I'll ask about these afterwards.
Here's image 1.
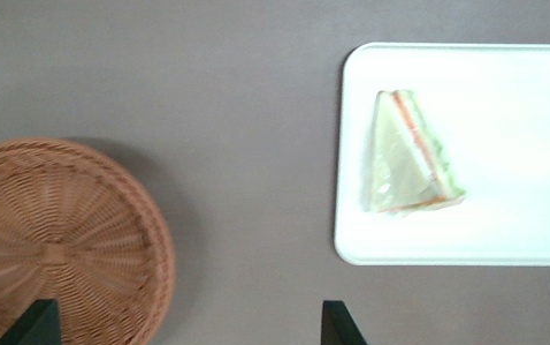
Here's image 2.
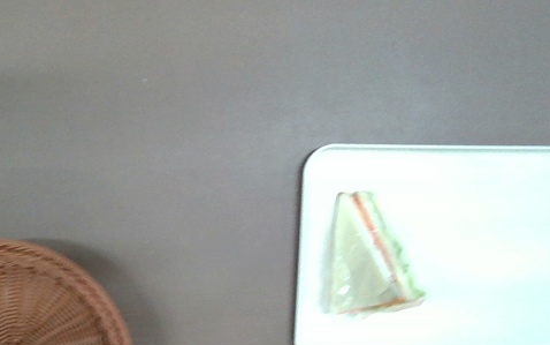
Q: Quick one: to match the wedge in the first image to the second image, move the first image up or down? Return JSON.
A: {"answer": "down"}
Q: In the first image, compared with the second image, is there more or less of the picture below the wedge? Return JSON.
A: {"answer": "more"}
